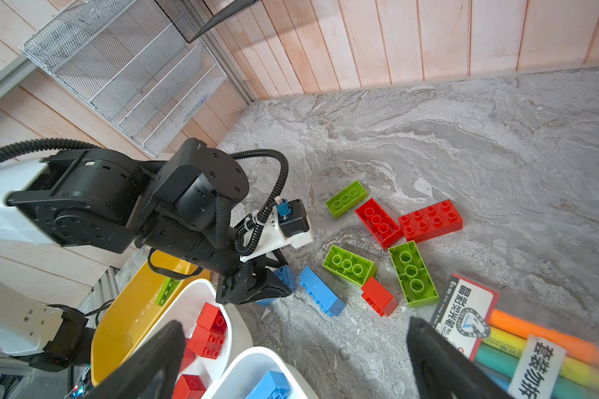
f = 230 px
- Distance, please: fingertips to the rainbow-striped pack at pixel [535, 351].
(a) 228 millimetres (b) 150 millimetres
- a
